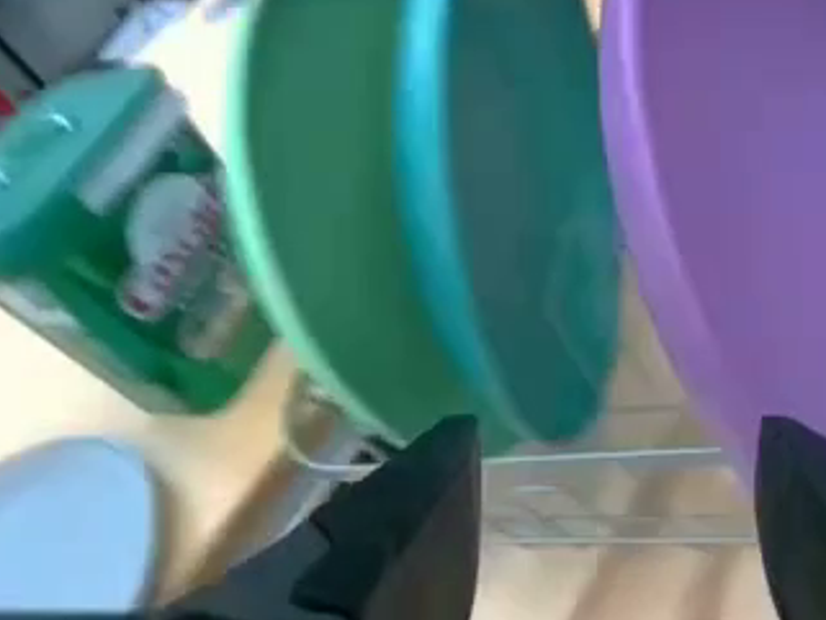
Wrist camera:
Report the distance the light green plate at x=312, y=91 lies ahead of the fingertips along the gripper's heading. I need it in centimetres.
23.6 centimetres
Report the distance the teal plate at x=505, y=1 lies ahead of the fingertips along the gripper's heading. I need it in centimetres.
27.7 centimetres
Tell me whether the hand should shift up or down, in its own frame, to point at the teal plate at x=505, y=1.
Up
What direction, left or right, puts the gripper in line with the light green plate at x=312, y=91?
Left
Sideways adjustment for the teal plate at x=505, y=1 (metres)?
0.018 metres left
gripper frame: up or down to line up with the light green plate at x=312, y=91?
Up
